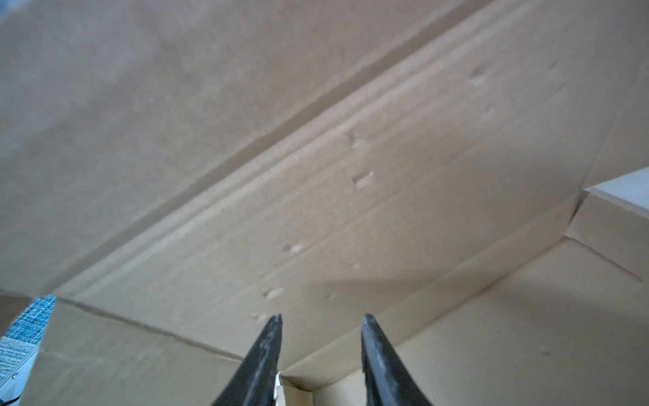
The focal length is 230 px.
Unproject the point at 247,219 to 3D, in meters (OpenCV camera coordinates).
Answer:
(-0.027, 0.007, 0.082)

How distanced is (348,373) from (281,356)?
0.302 feet

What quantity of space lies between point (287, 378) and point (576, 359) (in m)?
0.21

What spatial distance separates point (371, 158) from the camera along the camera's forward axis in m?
0.08

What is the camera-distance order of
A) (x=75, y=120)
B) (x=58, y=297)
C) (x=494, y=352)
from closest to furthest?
(x=75, y=120) < (x=58, y=297) < (x=494, y=352)

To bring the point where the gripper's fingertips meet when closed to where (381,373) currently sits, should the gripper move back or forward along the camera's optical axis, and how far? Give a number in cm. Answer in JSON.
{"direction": "back", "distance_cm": 2.8}

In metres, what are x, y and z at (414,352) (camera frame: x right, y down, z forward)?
(0.082, 0.124, 0.199)

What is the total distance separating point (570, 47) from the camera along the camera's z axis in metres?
0.08

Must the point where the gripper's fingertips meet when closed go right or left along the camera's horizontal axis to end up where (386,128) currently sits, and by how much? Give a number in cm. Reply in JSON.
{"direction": "right", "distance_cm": 2.3}

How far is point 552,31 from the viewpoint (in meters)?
0.07

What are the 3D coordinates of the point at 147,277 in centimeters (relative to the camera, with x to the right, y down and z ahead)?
(-6.4, 2.6, 8.4)

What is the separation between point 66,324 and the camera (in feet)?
0.27

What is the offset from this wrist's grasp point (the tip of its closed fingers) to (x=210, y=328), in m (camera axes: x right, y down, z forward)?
(-0.056, 0.011, 0.023)

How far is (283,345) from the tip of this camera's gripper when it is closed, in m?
0.07

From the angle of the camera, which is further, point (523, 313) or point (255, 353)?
point (523, 313)

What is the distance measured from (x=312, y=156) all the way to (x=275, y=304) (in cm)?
8.5

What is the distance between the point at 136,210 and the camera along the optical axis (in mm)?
69

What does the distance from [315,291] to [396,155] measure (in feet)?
0.27

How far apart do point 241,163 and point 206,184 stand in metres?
0.01

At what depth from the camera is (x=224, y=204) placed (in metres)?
0.08

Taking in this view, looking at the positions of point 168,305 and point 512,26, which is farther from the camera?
point 168,305

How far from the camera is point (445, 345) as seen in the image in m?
0.19

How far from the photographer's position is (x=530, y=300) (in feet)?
0.61

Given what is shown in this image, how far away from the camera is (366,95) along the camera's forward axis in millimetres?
68

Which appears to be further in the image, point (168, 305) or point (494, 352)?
point (494, 352)

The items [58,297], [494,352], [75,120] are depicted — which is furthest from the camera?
[494,352]

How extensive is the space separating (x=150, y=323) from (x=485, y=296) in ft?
0.80
